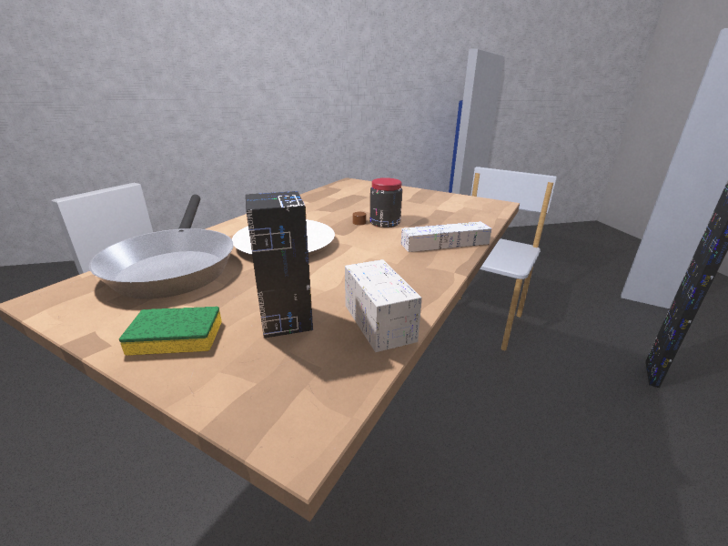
Camera-to-box at x=382, y=305 range? I need it in cm. Just the number.
48.0
Could you estimate how far the jar at x=386, y=202 is from the camera? I need it in cm. Just the number.
91.1
How far away does point x=199, y=274 sit from the point where this was shot? I need it in cm. Just the number.
63.4
Would the pan at x=164, y=260 be more than 110 cm from the camera in this shot? Write 1 for yes and 0 for no.
0
What's the camera depth reading for point x=246, y=306? I need it in cm. Just the number.
61.3
Could you estimate how much farther point x=465, y=243 is from the camera than point x=281, y=196? I need it in cm. Just the number.
33.6
how far point x=176, y=376 from the pan at x=164, y=260
I need it in cm. Just the number.
36.6
